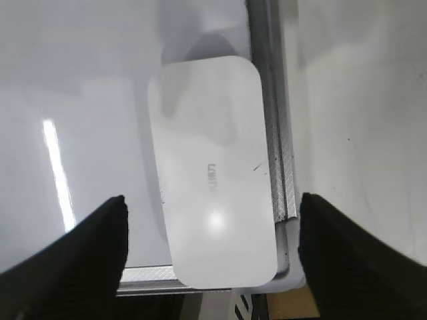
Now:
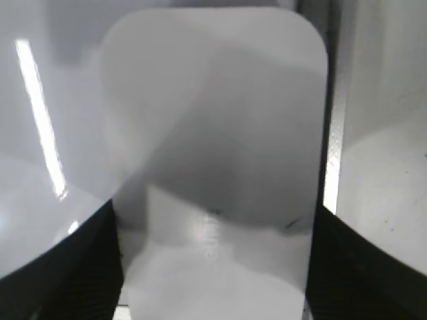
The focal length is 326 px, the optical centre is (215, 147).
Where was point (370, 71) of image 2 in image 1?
[302, 91]
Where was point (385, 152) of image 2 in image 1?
[322, 140]
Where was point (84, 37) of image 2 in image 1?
[137, 84]
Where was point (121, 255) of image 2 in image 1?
[163, 202]
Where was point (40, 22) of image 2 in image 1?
[113, 78]
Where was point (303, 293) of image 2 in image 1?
[272, 218]
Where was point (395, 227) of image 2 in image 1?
[340, 193]
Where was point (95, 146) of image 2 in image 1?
[141, 149]
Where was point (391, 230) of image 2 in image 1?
[338, 196]
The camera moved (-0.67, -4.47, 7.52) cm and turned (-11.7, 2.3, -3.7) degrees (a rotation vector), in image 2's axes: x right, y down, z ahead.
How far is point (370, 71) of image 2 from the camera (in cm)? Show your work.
Match in image 1: (302, 91)
Lens distortion: small
Corrected for the turn = (302, 91) rotated by (11.7, -2.3, 3.7) degrees = (298, 26)
Parallax in x = 298 - 370 = -72 px
Pixels from centre = 298 - 215 = 83 px
Depth = (focal length * move right - pixels from centre * move ahead) / parallax = (326 * (-0.67) - 83 * 7.52) / (-72) = (-218.42 - 624.16) / (-72) = -842.58 / (-72) = 11.7 cm
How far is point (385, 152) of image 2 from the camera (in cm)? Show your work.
Match in image 1: (322, 140)
Lens distortion: small
Corrected for the turn = (322, 140) rotated by (11.7, -2.3, 3.7) degrees = (312, 79)
Parallax in x = 312 - 385 = -73 px
Pixels from centre = 312 - 215 = 97 px
Depth = (focal length * move right - pixels from centre * move ahead) / parallax = (326 * (-0.67) - 97 * 7.52) / (-73) = (-218.42 - 729.44) / (-73) = -947.86 / (-73) = 13.0 cm
